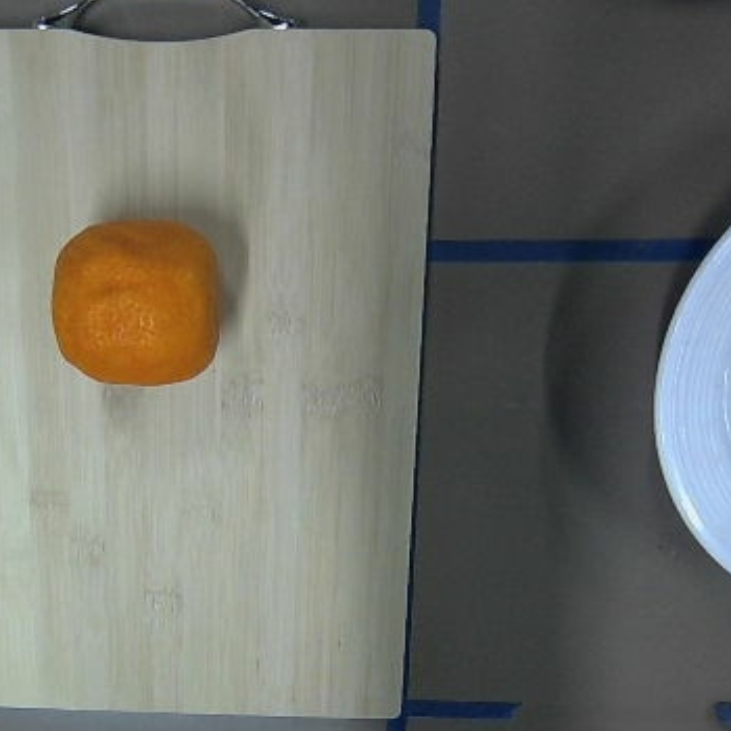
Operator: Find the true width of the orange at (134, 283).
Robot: 6.9 cm
